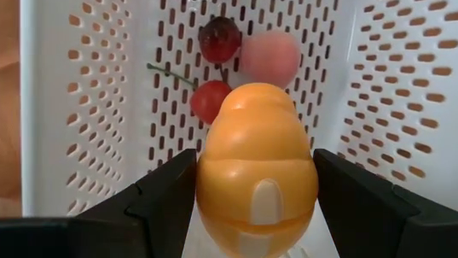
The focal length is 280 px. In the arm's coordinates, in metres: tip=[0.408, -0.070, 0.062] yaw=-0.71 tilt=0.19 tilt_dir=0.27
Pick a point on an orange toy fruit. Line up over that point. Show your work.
Orange toy fruit: at (253, 168)
Spot straight below the gripper: (260, 163)
Gap right in the picture ≈ -0.007 m
Gap up in the picture ≈ 0.008 m
Picture right, in the arm's axes = (cos(yaw), sin(yaw)) = (cos(-0.71), sin(-0.71)) = (0.758, -0.652)
Picture up, in the arm's axes = (-sin(yaw), cos(yaw)) = (0.652, 0.758)
Move = gap right × picture right + gap up × picture up = -0.007 × (0.758, -0.652) + 0.008 × (0.652, 0.758) = (0.000, 0.011) m
New position = tip + move = (0.408, -0.070) + (0.000, 0.011) = (0.408, -0.059) m
Distance to move = √(0.000² + 0.011²) = 0.011 m
Lined up before the move (within 0.02 m)? 0.011 < 0.02, so yes
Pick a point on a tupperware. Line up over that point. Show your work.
Tupperware: at (369, 87)
Spot straight below the gripper: (260, 163)
Gap right in the picture ≈ 0.070 m
Gap up in the picture ≈ 0.026 m
Picture right, in the arm's axes = (cos(yaw), sin(yaw)) = (cos(-0.71), sin(-0.71)) = (0.758, -0.652)
Picture up, in the arm's axes = (-sin(yaw), cos(yaw)) = (0.652, 0.758)
Move = gap right × picture right + gap up × picture up = 0.070 × (0.758, -0.652) + 0.026 × (0.652, 0.758) = (0.070, -0.026) m
New position = tip + move = (0.408, -0.070) + (0.070, -0.026) = (0.478, -0.096) m
Distance to move = √(0.070² + (-0.026)²) = 0.075 m
Lined up before the move (within 0.02 m)? 0.075 ≥ 0.02, so no
